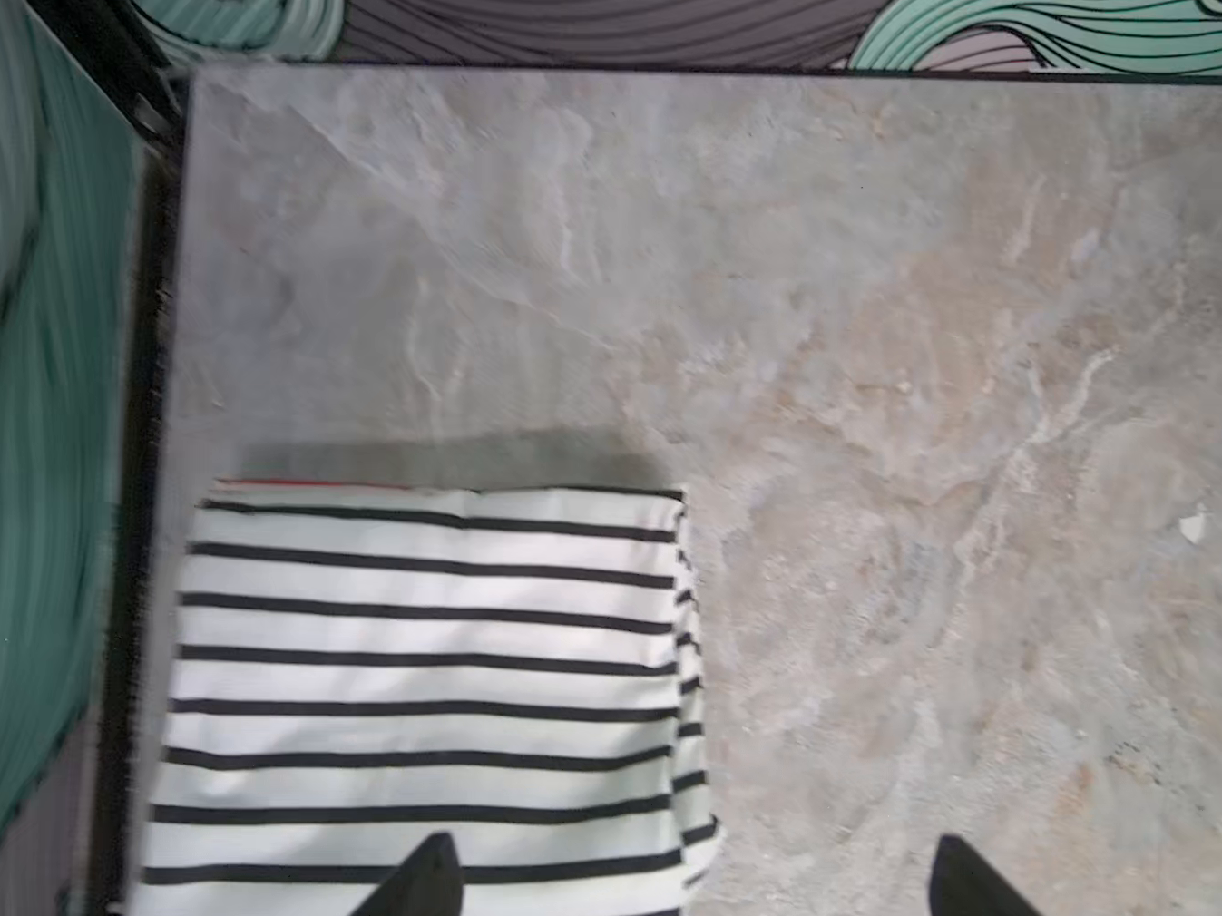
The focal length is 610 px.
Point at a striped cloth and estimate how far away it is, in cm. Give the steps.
Pixel: (436, 666)
Endpoints: (165, 732), (702, 732)
Span in the image = 702 - 165 = 537 px
Real span ≈ 20.2 cm
Depth = focal length · real span / span in the image = 610 · 20.2 / 537 = 22.9 cm
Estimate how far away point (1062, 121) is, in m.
0.43
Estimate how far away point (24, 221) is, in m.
0.30
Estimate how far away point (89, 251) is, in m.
0.33
